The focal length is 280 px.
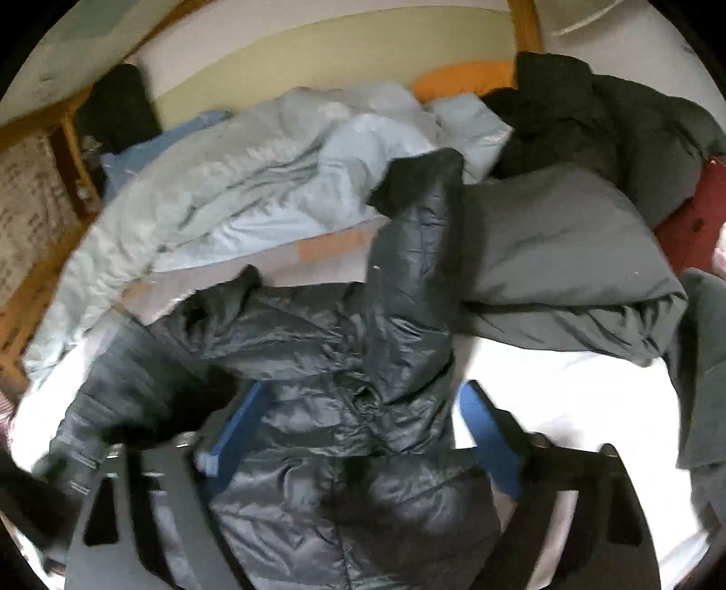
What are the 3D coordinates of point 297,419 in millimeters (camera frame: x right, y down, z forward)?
(-52, 91, 208)

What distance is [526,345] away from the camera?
0.756 feet

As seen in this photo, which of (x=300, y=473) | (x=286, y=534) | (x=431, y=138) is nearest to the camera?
(x=286, y=534)

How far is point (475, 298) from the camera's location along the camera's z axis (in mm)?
234

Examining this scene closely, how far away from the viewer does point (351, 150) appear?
1.720 feet

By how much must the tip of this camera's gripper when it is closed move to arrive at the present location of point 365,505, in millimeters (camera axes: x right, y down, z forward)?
(1, 80, 4)

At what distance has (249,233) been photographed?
0.513m

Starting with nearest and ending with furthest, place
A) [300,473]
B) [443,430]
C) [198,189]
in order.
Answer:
[300,473] → [443,430] → [198,189]

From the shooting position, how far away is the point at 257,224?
0.505 meters

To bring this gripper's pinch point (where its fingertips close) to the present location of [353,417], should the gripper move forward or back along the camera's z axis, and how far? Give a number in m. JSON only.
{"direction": "forward", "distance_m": 0.069}

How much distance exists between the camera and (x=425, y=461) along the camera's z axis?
0.146 m

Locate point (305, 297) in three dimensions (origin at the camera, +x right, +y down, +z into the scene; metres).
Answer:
(-0.069, -0.011, 0.331)

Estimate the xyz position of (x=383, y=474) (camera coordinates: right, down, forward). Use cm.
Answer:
(1.2, 10.1, 14.6)

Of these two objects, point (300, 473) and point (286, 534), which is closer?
point (286, 534)

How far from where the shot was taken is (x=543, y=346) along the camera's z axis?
0.222 meters

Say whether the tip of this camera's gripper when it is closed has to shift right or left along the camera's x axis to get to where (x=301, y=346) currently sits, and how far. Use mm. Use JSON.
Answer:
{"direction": "left", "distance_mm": 64}

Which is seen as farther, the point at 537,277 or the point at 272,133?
the point at 272,133

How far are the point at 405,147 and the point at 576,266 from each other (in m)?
0.398

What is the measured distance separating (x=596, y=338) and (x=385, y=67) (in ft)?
3.328

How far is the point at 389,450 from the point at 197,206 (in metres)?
0.694

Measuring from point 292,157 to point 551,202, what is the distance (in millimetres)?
596

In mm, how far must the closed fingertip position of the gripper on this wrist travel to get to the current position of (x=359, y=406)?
83

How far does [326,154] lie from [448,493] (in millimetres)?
634

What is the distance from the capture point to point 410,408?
0.189m

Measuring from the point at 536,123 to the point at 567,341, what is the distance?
1.327 ft

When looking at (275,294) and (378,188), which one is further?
(378,188)

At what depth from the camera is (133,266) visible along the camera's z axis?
0.572 meters
